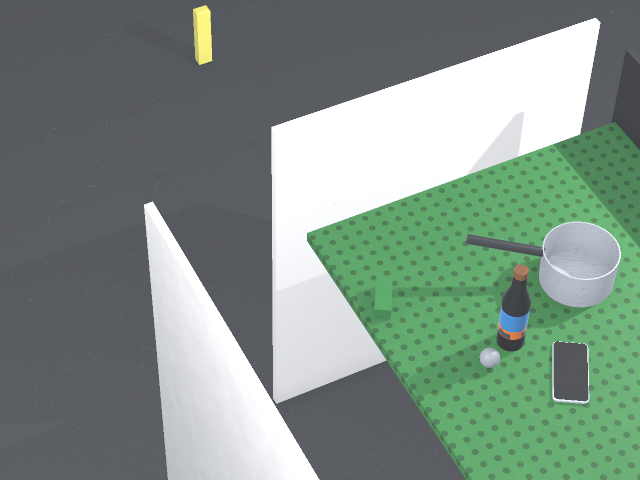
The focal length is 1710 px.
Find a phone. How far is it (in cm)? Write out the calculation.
Location: (570, 372)
Edges: (552, 372), (588, 372)
Span in pixels = 588 − 552 = 36 px
Real span ≈ 7.6 cm
Distance = focal length × real span ÷ span in pixels = 1710 × 7.6 ÷ 36 = 361.0 cm
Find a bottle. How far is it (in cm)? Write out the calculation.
Location: (514, 312)
Edges: (501, 305), (529, 310)
Span in pixels = √((529 − 501)² + (310 − 305)²) = 28 px
Real span ≈ 6.0 cm
Distance = focal length × real span ÷ span in pixels = 1710 × 6.0 ÷ 28 = 366.4 cm
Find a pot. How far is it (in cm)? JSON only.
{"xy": [570, 261], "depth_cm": 380.9}
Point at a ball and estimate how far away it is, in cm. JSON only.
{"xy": [489, 357], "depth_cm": 357.9}
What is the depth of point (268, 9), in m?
5.622
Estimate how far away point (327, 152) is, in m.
3.928
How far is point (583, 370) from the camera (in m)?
3.598
